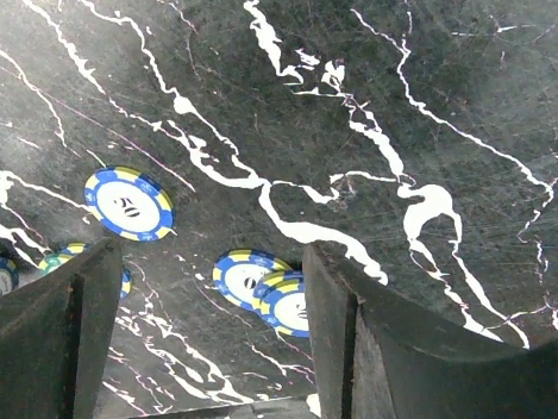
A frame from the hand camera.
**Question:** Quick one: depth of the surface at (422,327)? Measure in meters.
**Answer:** Roughly 0.084 m from the viewpoint.

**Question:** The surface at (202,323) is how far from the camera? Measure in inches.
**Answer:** 10.5 in from the camera.

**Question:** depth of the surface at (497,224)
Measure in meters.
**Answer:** I'd estimate 0.183 m.

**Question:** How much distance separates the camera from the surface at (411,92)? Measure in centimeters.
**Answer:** The camera is 15.5 cm from the surface at (411,92).

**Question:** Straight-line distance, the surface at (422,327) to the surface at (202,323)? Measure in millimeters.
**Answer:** 197 mm or so.

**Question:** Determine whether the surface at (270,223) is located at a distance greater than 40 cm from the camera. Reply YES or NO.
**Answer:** NO

